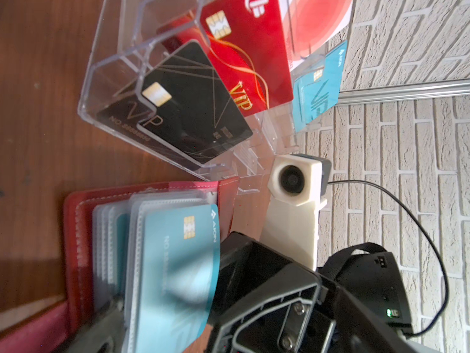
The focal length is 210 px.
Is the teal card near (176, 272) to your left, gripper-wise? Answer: Yep
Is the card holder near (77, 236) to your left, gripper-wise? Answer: Yep
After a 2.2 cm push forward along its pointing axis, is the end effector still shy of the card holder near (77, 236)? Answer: Nope
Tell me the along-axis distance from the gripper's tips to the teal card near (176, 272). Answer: 1.5 cm
